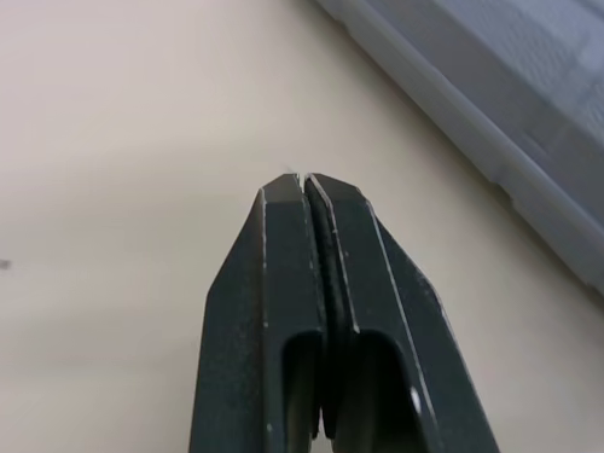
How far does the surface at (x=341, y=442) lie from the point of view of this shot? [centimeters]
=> 6.7 cm
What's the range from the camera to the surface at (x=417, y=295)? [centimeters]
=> 6.3 cm
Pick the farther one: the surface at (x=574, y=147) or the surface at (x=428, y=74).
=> the surface at (x=428, y=74)
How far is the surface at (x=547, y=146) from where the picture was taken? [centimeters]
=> 11.5 cm
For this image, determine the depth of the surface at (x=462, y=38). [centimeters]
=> 12.5 cm
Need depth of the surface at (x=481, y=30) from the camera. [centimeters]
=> 12.0 cm
